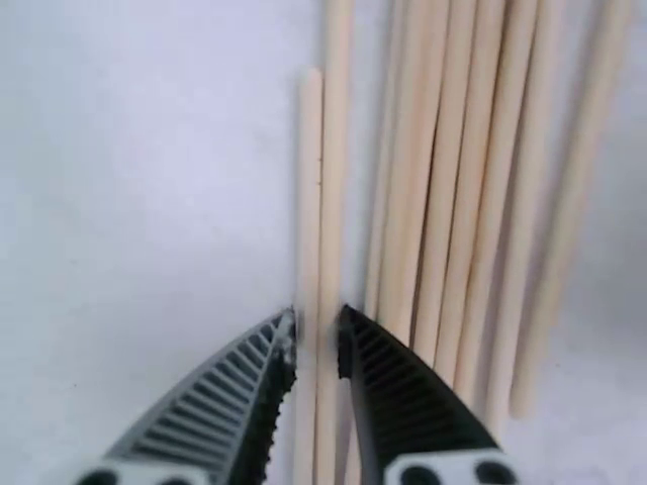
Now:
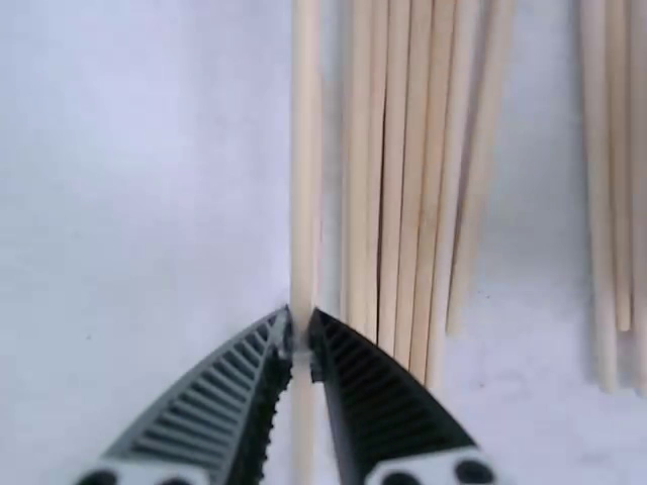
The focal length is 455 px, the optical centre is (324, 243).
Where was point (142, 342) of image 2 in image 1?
[140, 398]
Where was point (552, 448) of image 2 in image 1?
out of view
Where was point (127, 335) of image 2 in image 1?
[124, 390]
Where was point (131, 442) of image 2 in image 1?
on the gripper
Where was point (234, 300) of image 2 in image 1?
hidden
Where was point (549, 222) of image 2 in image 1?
out of view
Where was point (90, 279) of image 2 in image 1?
[86, 320]
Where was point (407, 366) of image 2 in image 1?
hidden
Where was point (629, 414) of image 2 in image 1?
out of view
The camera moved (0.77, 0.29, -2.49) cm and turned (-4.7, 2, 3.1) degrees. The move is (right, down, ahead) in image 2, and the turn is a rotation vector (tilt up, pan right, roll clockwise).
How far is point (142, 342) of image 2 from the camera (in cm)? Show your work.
Same point in image 1: (140, 398)
Lens distortion: small
Corrected for the turn = (140, 398) rotated by (4.7, -2, -3.1) degrees = (134, 369)
Parallax in y = 369 - 342 = 27 px
Pixels from centre = 369 - 243 = 126 px
Depth = (focal length * move down - pixels from centre * move ahead) / parallax = (455 * 0.29 - 126 * (-2.49)) / 27 = (131.95 - (-313.74)) / 27 = 445.69 / 27 = 16.5 cm
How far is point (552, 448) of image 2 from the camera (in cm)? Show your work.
Same point in image 1: out of view, so can't triangulate
Estimated depth ~ 17.5 cm
